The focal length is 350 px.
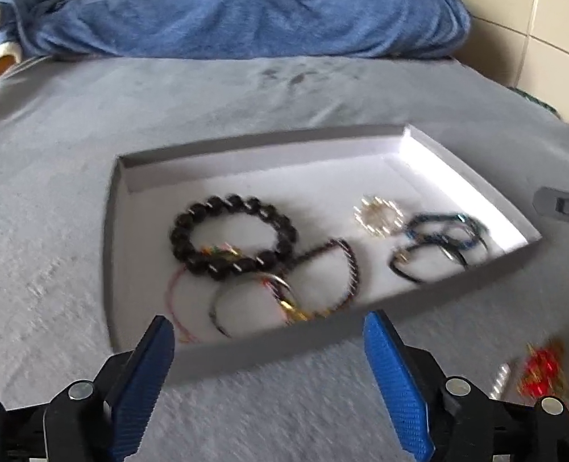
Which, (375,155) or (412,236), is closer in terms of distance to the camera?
(412,236)

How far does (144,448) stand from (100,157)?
0.300 meters

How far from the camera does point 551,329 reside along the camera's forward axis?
193mm

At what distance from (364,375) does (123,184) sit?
0.741ft

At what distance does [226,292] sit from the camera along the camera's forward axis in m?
0.208

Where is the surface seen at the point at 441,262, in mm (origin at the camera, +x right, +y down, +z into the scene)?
(116, 23, 240)

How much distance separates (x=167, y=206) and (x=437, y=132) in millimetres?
379

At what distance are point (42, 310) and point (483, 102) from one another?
793 millimetres

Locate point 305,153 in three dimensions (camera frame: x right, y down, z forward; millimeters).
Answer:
(20, -73, 323)

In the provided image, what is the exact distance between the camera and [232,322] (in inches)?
7.49

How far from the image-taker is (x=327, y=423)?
0.150 m

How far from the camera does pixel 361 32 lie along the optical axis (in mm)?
804

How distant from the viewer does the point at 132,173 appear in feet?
0.891

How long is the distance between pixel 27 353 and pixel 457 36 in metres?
1.132

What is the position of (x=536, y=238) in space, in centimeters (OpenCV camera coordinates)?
(18.8, 0.6, 21.2)

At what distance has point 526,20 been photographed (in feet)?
3.391

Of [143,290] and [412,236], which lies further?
[412,236]

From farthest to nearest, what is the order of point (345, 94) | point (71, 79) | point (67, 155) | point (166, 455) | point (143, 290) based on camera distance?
point (71, 79), point (345, 94), point (67, 155), point (143, 290), point (166, 455)

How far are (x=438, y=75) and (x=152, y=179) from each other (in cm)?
76.5

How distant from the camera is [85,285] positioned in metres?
0.201

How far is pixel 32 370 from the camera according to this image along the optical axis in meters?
0.148

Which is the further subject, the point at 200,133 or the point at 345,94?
the point at 345,94

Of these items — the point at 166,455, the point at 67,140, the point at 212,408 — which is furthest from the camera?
the point at 67,140
